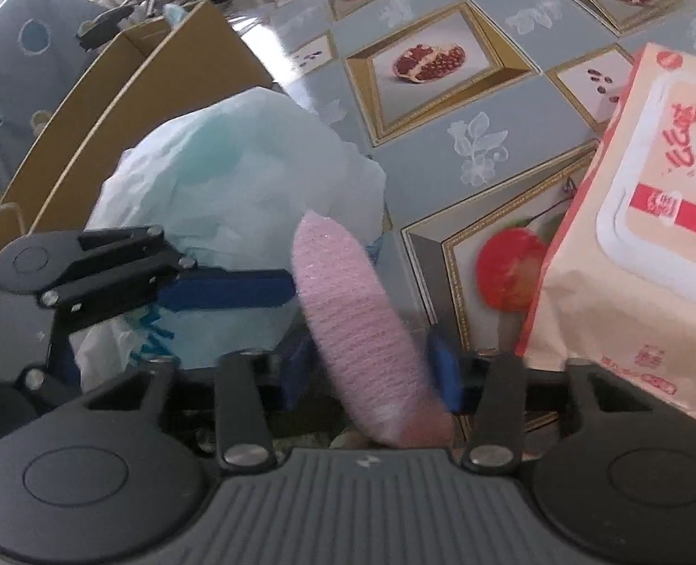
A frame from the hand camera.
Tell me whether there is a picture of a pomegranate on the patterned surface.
Yes, there is
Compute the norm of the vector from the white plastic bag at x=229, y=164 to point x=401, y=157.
About 0.123 m
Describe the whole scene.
A black gripper with blue pads holds a soft pink item above a surface printed with framed fruit pictures and pale flowers. A whitish plastic bag and a brown open box are on the left, and a peach-coloured package with red writing is on the right.
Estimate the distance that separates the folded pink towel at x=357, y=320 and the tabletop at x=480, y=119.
About 0.185 m
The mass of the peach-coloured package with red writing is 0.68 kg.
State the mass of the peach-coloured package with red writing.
0.68 kg
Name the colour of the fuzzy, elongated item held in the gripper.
Pink
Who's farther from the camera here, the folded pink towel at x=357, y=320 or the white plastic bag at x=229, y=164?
The white plastic bag
